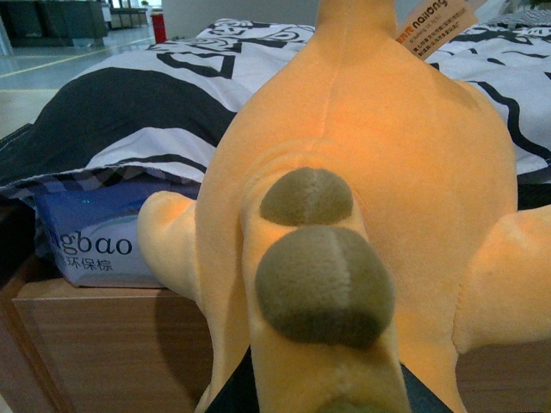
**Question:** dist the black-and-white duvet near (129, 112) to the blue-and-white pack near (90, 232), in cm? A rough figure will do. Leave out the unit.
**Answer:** 8

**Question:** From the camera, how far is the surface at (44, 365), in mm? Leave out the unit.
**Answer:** 281

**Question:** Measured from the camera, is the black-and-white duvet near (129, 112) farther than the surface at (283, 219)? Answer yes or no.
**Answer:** yes

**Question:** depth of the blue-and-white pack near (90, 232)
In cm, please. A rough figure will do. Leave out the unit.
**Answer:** 23

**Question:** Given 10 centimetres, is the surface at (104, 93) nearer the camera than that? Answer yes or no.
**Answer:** no

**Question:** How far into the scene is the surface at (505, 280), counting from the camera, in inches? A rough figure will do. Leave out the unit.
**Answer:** 4

